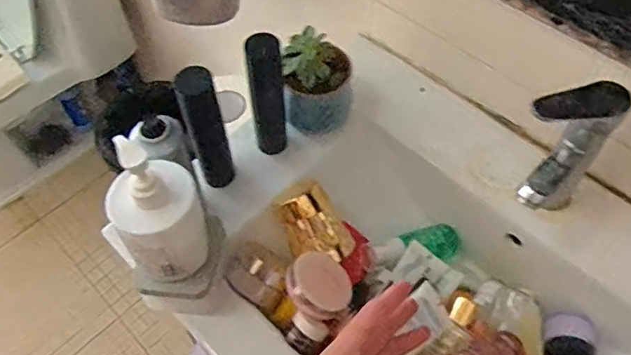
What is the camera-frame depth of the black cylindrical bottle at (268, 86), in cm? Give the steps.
Edge pixels: (260, 33), (275, 154)
True size across the view ~ 14.6 cm
Apparent size = sqrt((275 - 260)**2 + (154 - 33)**2) = 122 px
Focal length ~ 560 px
Depth = focal length * true size / apparent size = 560 * 14.6 / 122 = 67.0 cm
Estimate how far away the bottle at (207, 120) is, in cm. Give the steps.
Edge pixels: (188, 66), (223, 188)
True size across the view ~ 14.4 cm
Apparent size = sqrt((223 - 188)**2 + (188 - 66)**2) = 127 px
Depth = focal length * true size / apparent size = 560 * 14.4 / 127 = 63.5 cm
